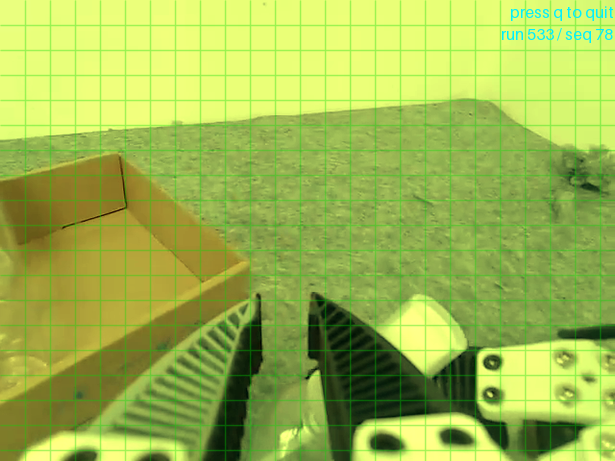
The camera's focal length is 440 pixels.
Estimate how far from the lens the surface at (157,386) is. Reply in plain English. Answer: Depth: 8.8 centimetres.
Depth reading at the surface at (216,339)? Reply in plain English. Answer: Depth: 10.7 centimetres.
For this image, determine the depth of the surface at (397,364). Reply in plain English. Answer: Roughly 9.2 centimetres from the viewpoint.
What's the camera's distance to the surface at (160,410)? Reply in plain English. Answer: Its depth is about 8.1 centimetres.
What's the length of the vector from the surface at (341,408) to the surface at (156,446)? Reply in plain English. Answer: Just about 3.4 centimetres.
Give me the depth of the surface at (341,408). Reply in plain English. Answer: 8.4 centimetres, roughly.
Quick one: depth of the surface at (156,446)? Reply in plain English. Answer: Roughly 7.0 centimetres from the viewpoint.
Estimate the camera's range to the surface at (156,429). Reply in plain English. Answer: About 7.7 centimetres from the camera.
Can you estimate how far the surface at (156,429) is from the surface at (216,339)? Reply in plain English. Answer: The distance is about 3.2 centimetres.
